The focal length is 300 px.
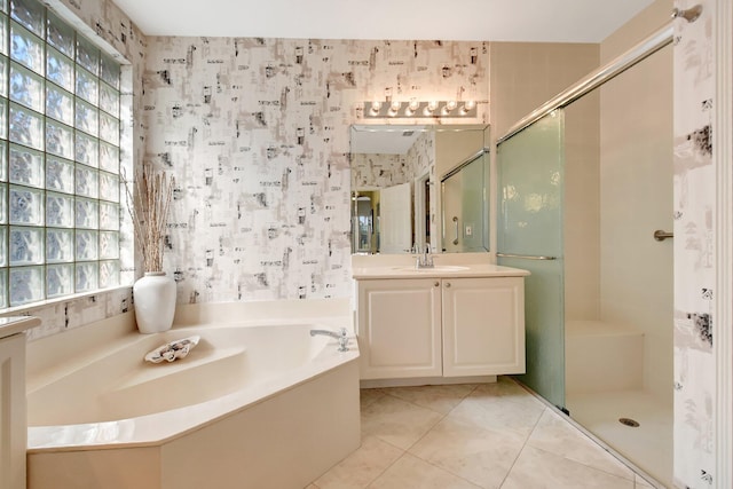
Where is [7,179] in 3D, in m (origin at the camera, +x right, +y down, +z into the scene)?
(-1.48, -0.27, 1.25)

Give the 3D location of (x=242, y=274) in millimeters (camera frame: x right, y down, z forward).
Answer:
(-874, 210, 2143)

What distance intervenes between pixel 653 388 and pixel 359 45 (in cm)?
290

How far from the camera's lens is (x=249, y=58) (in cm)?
212

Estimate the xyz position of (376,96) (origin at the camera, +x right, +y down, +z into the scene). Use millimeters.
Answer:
(71, -1073, 2211)

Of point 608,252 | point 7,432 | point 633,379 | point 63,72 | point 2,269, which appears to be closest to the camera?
point 7,432

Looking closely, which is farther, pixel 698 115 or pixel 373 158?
pixel 373 158

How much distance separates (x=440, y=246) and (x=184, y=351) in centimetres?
177

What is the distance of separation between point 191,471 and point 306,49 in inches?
94.4

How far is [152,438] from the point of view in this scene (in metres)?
0.86

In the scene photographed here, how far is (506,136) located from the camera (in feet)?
6.98

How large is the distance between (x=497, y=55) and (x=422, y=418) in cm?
250

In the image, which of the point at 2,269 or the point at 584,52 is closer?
the point at 2,269

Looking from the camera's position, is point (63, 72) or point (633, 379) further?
point (633, 379)

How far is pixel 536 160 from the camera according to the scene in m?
1.85

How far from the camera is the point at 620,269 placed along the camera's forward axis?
2109 mm

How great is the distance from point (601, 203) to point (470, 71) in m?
1.37

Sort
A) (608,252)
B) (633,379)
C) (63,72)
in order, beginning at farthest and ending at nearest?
(608,252) → (633,379) → (63,72)

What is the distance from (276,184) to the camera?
2141 mm

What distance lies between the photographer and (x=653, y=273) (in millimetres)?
1893

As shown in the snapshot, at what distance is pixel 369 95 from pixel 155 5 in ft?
4.54

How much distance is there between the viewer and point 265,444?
109cm

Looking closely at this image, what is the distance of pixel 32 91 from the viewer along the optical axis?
4.50 feet
